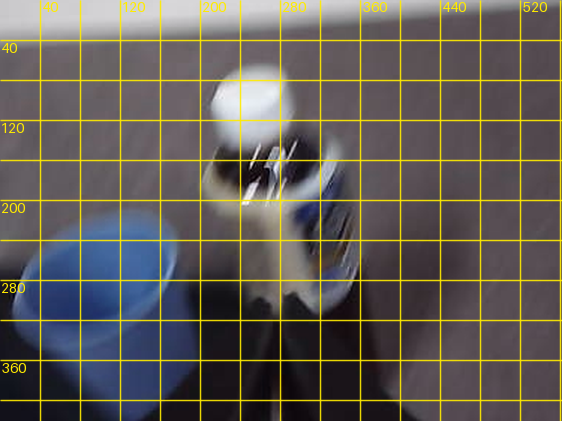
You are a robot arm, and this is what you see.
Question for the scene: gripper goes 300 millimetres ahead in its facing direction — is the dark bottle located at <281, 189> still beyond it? no
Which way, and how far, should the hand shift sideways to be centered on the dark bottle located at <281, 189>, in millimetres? right by 3
